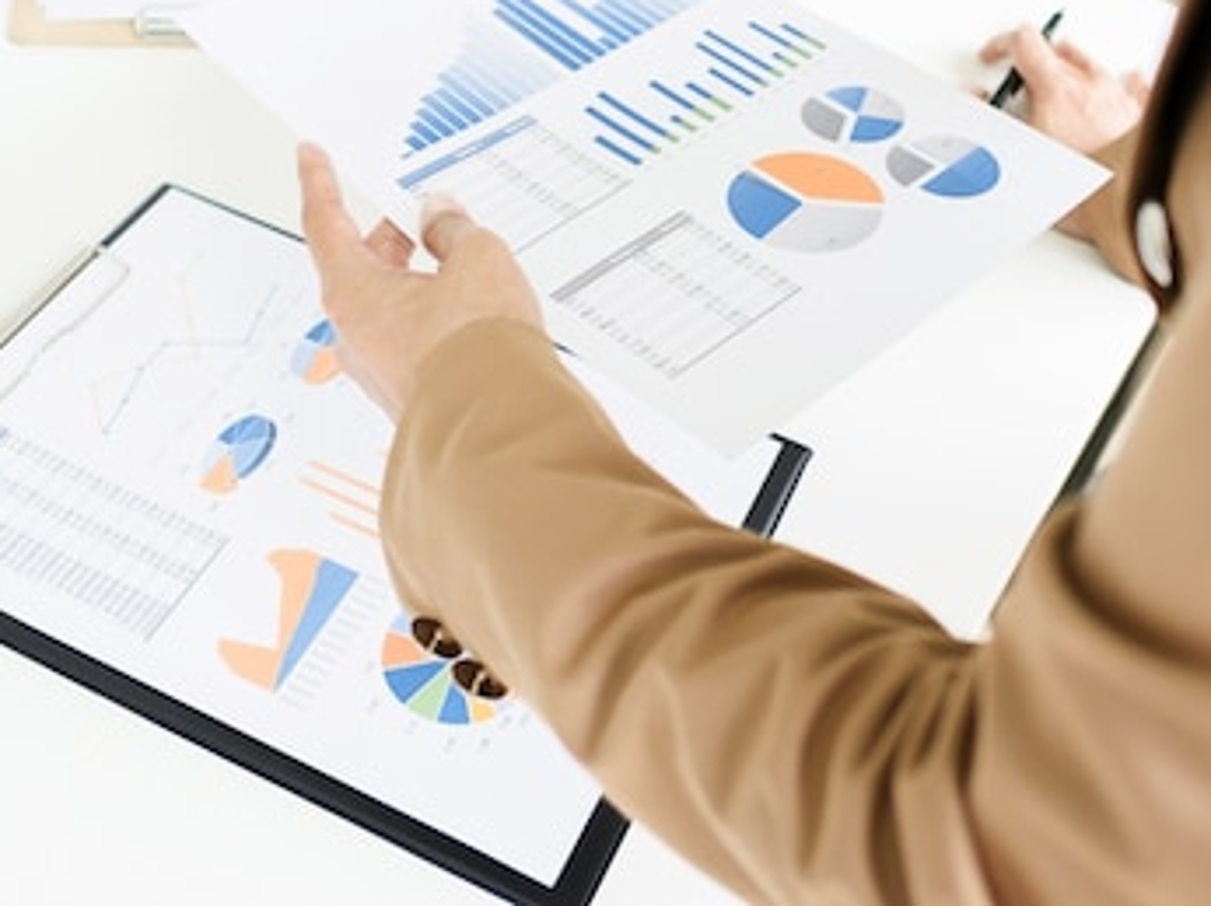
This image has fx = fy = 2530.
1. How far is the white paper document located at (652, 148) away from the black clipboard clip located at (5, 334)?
26.7 cm
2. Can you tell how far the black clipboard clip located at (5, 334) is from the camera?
97.3 cm
